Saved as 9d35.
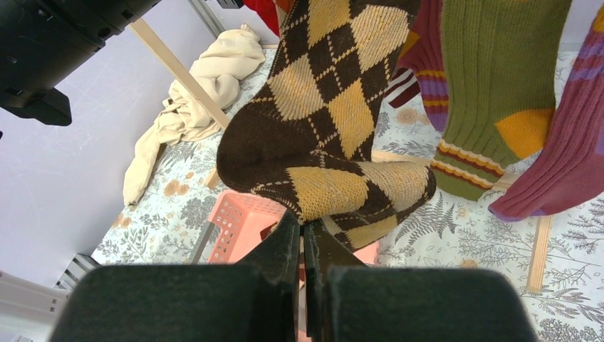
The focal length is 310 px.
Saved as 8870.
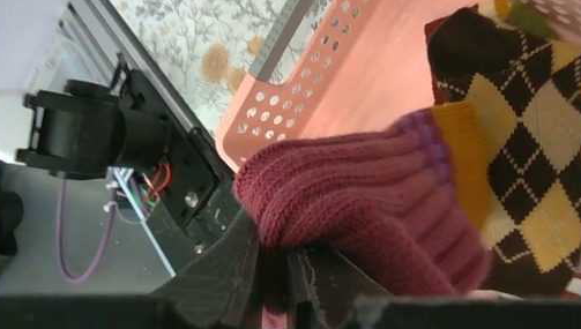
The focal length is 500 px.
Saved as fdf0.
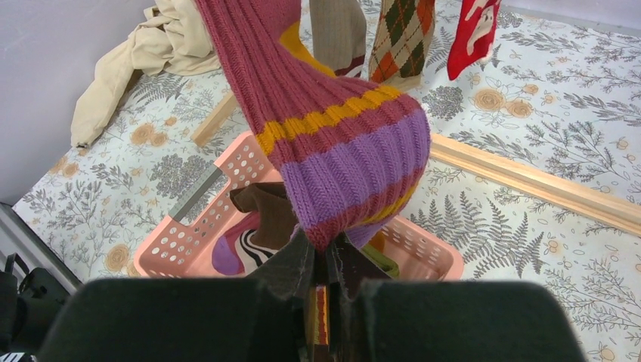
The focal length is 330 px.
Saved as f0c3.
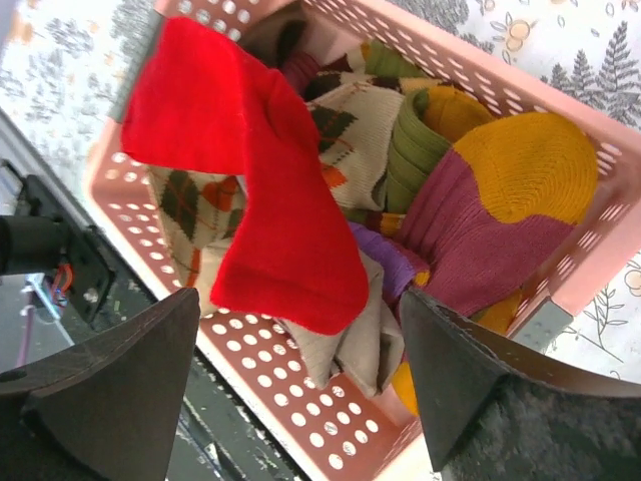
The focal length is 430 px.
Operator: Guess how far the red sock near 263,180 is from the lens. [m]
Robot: 0.164 meters
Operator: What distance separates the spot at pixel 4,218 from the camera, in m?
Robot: 0.415 meters
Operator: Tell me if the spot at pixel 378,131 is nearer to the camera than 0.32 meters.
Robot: yes
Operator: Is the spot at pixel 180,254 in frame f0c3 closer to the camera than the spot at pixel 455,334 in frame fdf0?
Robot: no
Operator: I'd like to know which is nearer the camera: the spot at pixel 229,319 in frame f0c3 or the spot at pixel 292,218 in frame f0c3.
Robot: the spot at pixel 292,218 in frame f0c3
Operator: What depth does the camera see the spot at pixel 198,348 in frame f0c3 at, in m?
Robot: 0.378 meters
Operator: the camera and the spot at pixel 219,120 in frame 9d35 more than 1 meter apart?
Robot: no
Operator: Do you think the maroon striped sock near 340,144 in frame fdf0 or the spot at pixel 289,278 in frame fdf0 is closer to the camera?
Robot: the spot at pixel 289,278 in frame fdf0
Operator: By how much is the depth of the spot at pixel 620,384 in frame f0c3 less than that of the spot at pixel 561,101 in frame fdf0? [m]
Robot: 0.360 meters
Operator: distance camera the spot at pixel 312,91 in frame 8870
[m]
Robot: 0.412 meters
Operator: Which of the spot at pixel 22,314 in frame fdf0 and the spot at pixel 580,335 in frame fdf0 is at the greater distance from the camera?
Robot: the spot at pixel 22,314 in frame fdf0
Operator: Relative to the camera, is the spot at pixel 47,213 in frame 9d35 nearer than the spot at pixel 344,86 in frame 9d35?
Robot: no
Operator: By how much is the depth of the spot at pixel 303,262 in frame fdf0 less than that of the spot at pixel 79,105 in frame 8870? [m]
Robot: 0.331 meters
